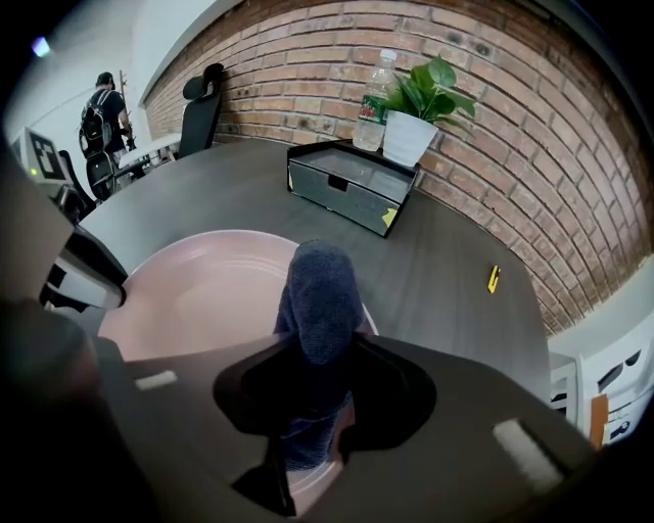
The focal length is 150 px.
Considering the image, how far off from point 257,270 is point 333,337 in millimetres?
105

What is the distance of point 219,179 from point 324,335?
1.278ft

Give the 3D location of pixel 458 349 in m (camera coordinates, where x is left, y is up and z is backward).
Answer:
(-0.155, -0.114, -0.132)

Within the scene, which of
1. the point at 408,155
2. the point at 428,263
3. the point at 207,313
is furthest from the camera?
the point at 408,155

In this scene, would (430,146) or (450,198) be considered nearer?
(430,146)

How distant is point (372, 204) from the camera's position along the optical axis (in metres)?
0.207

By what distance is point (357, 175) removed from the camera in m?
0.226

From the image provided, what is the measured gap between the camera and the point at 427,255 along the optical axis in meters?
0.224

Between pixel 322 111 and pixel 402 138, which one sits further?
pixel 322 111

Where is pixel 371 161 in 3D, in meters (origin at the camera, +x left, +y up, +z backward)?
(-0.094, 0.194, -0.293)

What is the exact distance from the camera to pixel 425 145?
0.242 meters

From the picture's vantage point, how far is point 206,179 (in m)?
0.289

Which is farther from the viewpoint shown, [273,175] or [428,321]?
[273,175]

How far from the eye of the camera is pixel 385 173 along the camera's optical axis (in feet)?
0.859

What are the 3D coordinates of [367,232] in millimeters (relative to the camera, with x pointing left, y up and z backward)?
(-63, 33, -235)

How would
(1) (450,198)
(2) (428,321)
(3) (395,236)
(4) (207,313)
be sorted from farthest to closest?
(1) (450,198) → (3) (395,236) → (2) (428,321) → (4) (207,313)

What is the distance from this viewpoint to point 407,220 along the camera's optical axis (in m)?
0.280

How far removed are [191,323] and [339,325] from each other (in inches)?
5.50

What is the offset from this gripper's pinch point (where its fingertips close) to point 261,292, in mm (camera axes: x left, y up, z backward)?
(57, 15, -35)

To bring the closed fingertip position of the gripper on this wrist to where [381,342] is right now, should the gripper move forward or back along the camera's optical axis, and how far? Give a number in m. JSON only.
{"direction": "back", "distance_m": 0.032}

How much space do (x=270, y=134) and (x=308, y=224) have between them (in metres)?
0.601

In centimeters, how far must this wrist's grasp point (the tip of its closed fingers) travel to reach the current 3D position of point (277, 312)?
4.7

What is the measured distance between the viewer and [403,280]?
186 mm

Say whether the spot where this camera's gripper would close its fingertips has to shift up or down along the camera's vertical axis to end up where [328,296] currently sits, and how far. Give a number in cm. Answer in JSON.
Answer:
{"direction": "up", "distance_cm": 2.7}

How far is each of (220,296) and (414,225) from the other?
0.324 metres

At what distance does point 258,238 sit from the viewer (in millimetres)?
150

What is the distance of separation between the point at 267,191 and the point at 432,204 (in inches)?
16.01
